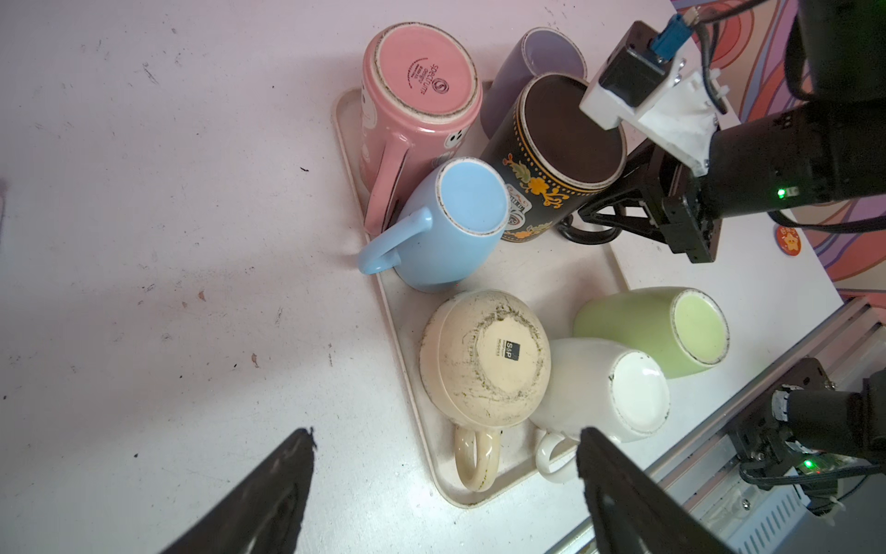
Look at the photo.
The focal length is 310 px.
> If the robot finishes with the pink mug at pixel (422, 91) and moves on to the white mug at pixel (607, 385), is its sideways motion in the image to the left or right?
right
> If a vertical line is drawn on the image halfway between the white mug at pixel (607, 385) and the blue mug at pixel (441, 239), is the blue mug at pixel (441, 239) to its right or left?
left
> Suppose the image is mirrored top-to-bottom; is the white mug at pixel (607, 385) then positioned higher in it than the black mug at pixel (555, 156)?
yes
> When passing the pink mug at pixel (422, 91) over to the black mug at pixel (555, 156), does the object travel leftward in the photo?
no
